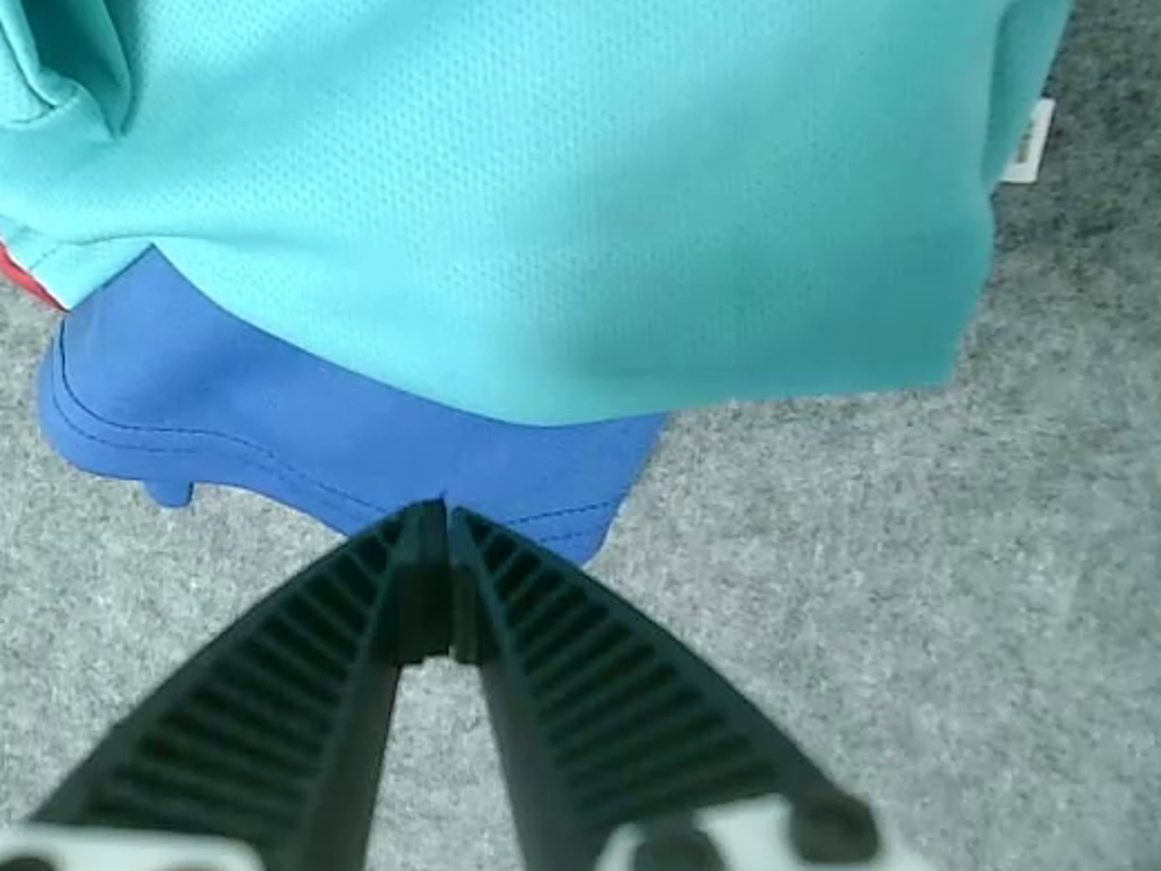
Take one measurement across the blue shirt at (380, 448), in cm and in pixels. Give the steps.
Real size: about 13.0 cm
Edge pixels: (52, 345), (609, 521)
Size in pixels = sqrt((609 - 52)^2 + (521 - 345)^2) = 584 px
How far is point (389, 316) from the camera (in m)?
0.158
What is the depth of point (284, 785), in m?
0.085
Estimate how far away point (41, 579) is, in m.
0.278
